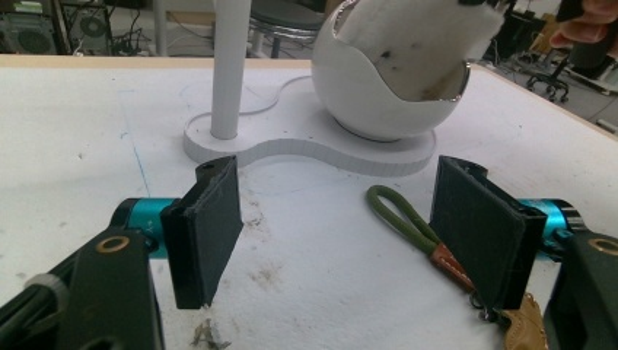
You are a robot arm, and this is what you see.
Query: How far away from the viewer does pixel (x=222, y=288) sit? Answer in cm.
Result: 16.5 cm.
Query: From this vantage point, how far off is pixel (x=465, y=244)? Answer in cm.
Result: 9.2 cm.
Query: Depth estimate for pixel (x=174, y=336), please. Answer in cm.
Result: 14.2 cm.
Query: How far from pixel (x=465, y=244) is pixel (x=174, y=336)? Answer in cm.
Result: 12.9 cm.
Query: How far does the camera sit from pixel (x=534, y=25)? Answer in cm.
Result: 342.4 cm.
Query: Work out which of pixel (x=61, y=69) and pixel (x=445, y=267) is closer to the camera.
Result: Pixel (x=445, y=267).
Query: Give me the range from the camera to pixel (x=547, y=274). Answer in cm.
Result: 23.0 cm.
